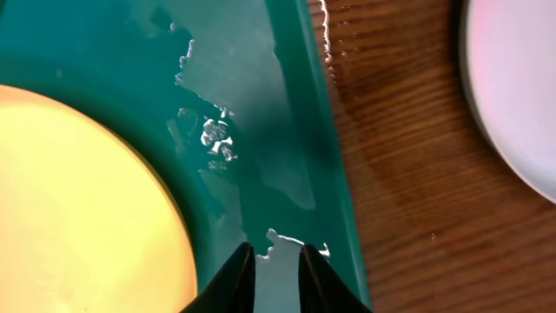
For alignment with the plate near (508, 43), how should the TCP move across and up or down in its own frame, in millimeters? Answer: You'd move 110 mm right and 65 mm up.
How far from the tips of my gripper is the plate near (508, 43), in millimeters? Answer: It's 146 mm.
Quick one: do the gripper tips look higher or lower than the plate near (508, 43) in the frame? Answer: The gripper tips are lower in the frame.
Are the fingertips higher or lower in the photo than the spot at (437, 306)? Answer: The fingertips are higher in the photo.
